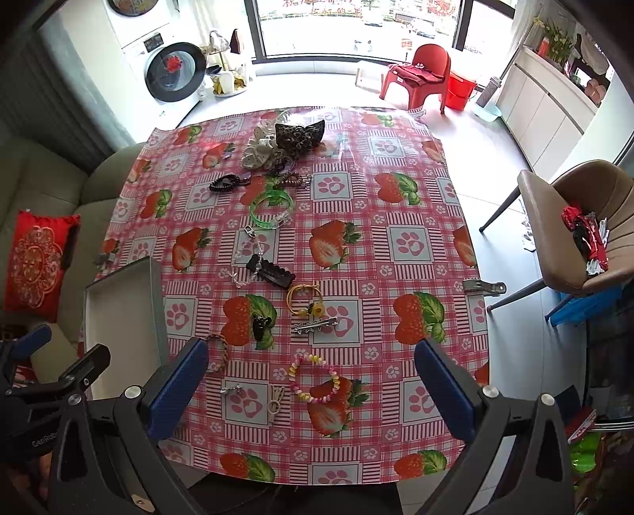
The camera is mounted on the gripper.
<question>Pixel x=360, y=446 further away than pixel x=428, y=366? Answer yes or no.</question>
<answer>yes</answer>
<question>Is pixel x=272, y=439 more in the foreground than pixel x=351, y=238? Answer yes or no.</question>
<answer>yes</answer>
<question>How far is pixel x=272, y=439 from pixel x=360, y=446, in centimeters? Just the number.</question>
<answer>12.5</answer>
